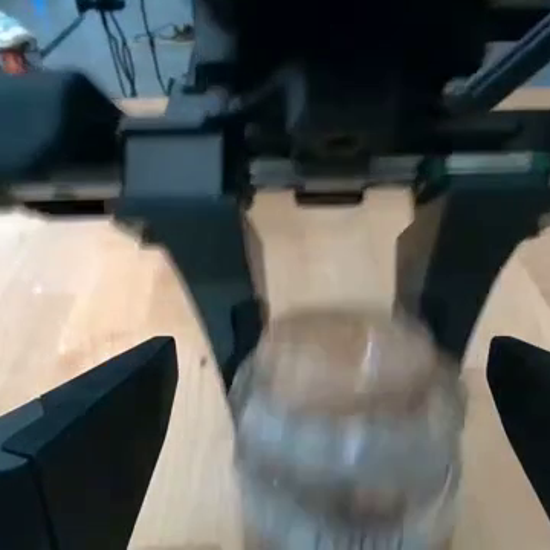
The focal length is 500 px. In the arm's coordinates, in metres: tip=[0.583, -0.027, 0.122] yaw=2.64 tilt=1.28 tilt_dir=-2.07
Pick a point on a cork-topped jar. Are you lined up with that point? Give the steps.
Cork-topped jar: at (347, 394)
Where the gripper would land, going straight down: below the picture
Gap right in the picture ≈ 0.000 m
Gap up in the picture ≈ -0.021 m, after correcting for the viewing angle (in raw pixels, the point is above the landing spot)
Picture right, in the arm's axes = (cos(yaw), sin(yaw)) = (cos(2.64), sin(2.64)) = (-0.877, 0.481)
Picture up, in the arm's axes = (-sin(yaw), cos(yaw)) = (-0.481, -0.877)
Move = gap right × picture right + gap up × picture up = 0.000 × (-0.877, 0.481) + (-0.021) × (-0.481, -0.877) = (0.010, 0.018) m
Target = tip + move = (0.583, -0.027) + (0.010, 0.018) = (0.593, -0.009) m
Distance to move = √(0.010² + 0.018²) = 0.021 m
Lined up (within 0.02 m)? 0.021 ≥ 0.02, so no
